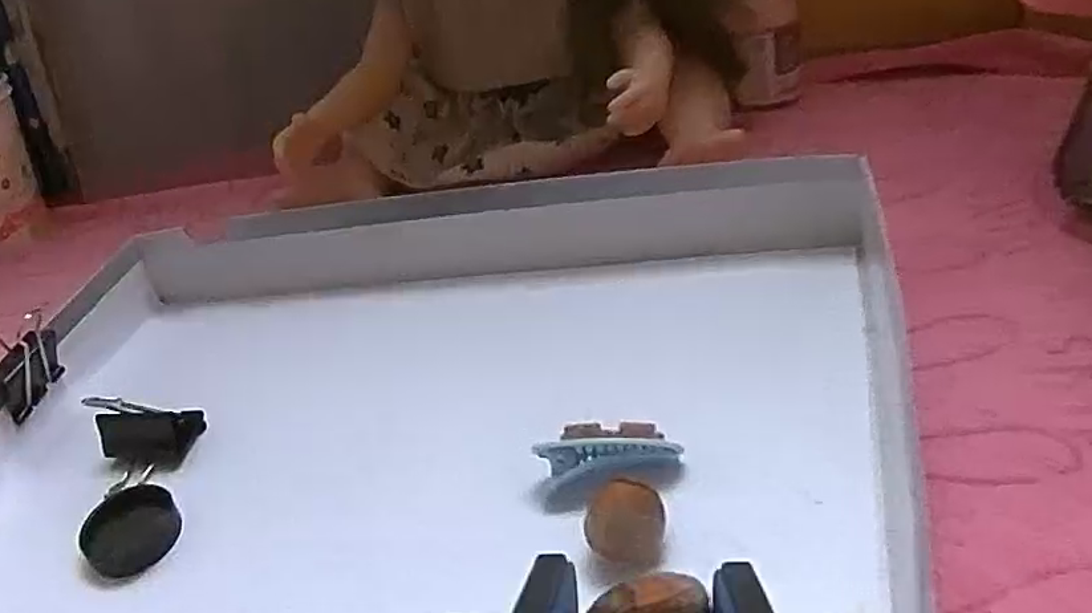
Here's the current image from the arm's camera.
Query: In the camera view, which way is the black binder clip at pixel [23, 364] from the small brown nut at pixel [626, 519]: left or right?
Result: left
Query: If the robot picked up the black binder clip and carried it over to the small brown nut, would it move up or down in the image?
Result: down
Query: The gripper's maximum opening is 0.84cm. Is the small brown nut too wide to go between the fingers? Answer yes or no.
Result: yes
